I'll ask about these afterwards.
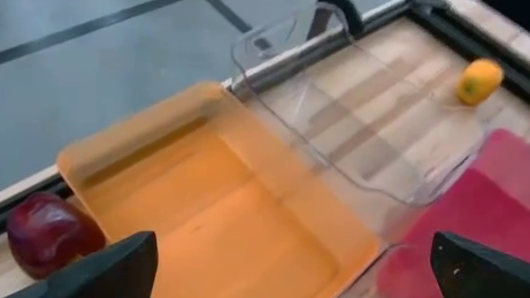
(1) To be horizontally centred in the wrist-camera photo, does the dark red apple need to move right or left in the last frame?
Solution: right
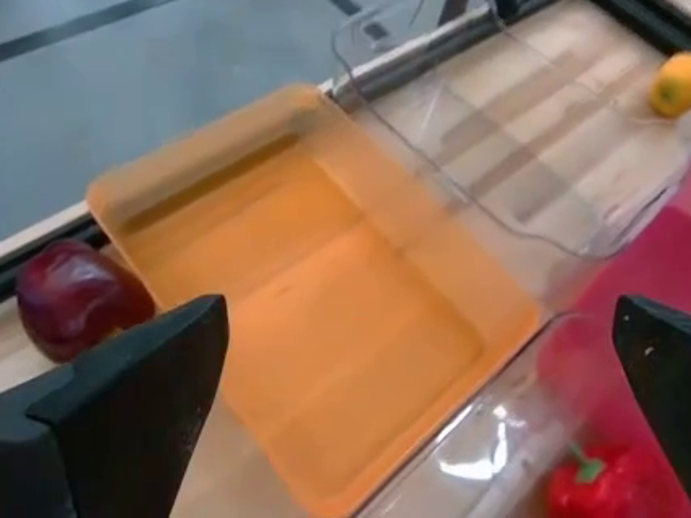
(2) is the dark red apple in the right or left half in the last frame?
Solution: left
